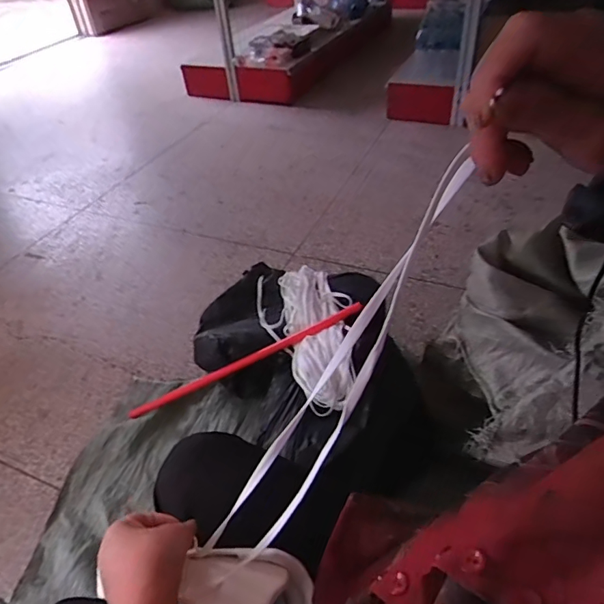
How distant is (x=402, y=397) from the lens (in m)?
1.072

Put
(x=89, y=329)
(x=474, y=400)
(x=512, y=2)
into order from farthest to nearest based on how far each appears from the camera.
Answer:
(x=512, y=2)
(x=89, y=329)
(x=474, y=400)

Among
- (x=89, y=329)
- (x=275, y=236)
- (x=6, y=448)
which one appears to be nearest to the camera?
(x=6, y=448)

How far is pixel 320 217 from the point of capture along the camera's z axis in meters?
1.838

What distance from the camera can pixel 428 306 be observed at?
1409 millimetres

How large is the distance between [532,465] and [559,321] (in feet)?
2.419

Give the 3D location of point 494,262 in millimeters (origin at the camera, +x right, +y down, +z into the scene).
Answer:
(408, -85, 1004)

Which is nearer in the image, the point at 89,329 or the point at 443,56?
the point at 89,329

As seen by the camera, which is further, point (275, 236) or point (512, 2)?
point (512, 2)

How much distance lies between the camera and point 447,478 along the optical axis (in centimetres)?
98.8

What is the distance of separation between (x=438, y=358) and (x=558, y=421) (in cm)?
31.3

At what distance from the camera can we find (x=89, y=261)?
5.597 ft

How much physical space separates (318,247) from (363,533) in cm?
128.8

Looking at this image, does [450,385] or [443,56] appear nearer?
[450,385]

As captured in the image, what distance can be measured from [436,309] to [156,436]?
33.42 inches

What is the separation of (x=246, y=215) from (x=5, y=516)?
51.06 inches

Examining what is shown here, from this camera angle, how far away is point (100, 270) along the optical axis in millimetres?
1662

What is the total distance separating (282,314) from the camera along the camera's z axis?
3.860 feet

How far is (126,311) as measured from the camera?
1493mm

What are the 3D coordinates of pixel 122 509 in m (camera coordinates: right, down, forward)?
(-0.372, 0.430, 0.980)

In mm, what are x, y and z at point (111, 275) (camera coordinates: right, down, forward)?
(-666, -94, 1648)

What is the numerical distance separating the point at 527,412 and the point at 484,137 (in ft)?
2.483

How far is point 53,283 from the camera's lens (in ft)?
5.240
